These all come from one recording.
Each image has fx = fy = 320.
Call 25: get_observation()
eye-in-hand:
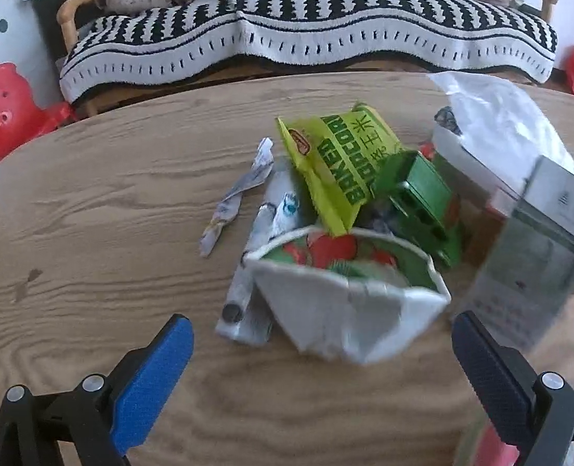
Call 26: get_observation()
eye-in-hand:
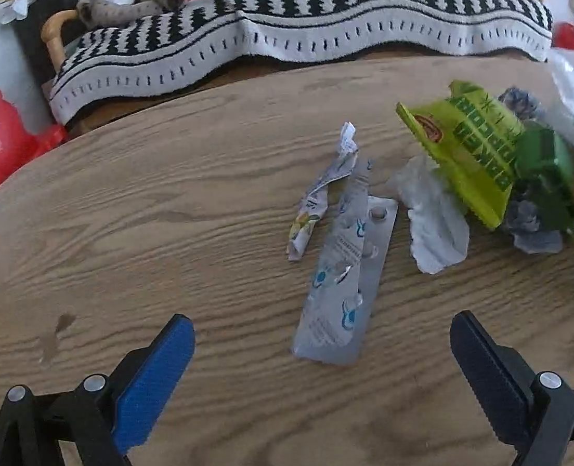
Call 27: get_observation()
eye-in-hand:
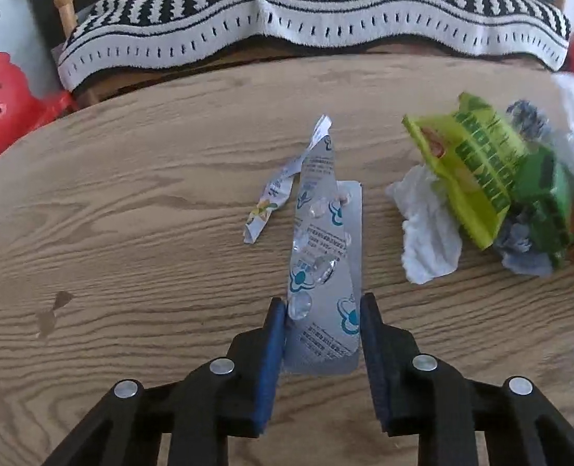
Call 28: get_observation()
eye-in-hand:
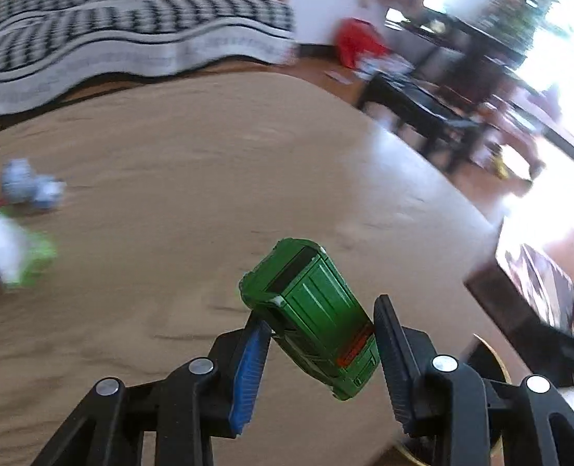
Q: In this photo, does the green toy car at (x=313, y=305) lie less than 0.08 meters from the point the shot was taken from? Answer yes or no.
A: No.
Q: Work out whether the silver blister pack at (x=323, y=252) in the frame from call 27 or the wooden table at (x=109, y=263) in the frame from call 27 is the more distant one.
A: The wooden table.
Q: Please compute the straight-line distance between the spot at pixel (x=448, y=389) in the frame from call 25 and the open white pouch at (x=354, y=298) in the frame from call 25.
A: Approximately 0.086 meters.
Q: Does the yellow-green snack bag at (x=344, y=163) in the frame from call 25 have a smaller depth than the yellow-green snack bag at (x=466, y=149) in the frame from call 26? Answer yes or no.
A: No.
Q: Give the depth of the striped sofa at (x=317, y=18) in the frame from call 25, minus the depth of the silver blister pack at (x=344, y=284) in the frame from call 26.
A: 0.541 meters.
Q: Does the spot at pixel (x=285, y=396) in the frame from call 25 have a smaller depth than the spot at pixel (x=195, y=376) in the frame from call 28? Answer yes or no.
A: No.
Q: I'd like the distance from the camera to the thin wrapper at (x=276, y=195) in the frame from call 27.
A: Approximately 0.206 meters.
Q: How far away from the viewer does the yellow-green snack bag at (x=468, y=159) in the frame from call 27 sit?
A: Approximately 0.138 meters.
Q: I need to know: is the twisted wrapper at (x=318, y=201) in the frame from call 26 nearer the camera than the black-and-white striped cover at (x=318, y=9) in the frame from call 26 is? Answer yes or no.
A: Yes.
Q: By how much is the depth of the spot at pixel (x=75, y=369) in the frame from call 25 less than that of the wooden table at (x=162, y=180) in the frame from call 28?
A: 0.133 meters.
